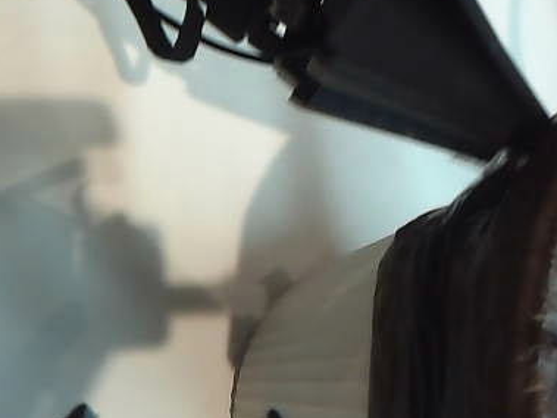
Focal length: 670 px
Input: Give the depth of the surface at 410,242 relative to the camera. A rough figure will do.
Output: Somewhere near 22cm.
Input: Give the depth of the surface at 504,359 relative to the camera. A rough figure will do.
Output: Somewhere near 16cm.
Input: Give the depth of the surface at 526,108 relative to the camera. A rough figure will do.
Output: Somewhere near 21cm.
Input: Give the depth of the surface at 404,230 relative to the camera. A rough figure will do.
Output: Somewhere near 24cm.
